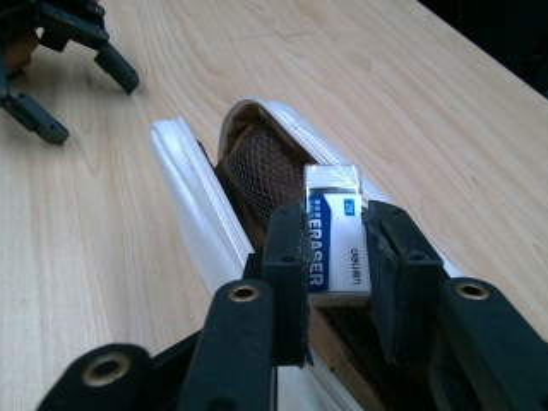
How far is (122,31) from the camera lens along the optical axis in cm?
41.5

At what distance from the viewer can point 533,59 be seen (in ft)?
4.664

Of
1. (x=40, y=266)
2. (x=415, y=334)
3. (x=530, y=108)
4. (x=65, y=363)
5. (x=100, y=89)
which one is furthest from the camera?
(x=530, y=108)

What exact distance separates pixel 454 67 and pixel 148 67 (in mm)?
344

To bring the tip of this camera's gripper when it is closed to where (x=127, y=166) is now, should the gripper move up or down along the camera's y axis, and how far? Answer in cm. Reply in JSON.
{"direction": "up", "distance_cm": 3.8}

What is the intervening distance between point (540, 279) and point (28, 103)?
390 millimetres

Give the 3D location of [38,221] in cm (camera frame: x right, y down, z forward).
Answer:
(-15.6, 1.1, 26.0)

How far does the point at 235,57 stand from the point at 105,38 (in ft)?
0.419

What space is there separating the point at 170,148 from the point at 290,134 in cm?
5.4

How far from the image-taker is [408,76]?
16.01 inches

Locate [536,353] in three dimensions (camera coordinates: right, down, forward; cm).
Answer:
(3.7, 2.1, 4.9)

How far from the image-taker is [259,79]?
1.246ft

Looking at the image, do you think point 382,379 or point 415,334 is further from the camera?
point 382,379

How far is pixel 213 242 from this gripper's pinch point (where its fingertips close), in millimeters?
51

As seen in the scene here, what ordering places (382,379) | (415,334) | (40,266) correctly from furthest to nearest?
1. (40,266)
2. (382,379)
3. (415,334)

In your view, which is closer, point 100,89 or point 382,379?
point 382,379

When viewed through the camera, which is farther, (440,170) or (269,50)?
(269,50)

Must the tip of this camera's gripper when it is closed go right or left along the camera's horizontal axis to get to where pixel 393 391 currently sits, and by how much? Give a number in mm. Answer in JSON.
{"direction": "right", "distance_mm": 22}

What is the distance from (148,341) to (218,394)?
186mm

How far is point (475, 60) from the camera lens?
0.442 metres

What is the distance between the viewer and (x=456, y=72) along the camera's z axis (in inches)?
16.48

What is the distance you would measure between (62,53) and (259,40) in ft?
0.656

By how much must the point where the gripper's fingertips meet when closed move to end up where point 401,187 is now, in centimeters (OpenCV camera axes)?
(8.7, -2.3, 18.8)

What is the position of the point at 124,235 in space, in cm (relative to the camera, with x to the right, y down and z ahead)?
(-9.9, 2.0, 25.6)

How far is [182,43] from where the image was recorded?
16.17 inches

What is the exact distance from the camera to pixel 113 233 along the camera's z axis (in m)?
0.257

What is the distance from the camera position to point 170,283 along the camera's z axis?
9.33 inches
